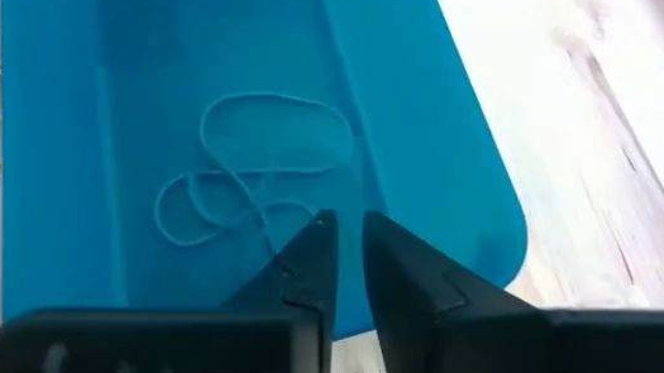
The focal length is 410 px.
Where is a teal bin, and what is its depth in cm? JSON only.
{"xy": [238, 92], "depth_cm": 18.1}
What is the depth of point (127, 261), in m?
0.149
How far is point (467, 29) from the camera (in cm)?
22.4
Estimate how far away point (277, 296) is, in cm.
6.2
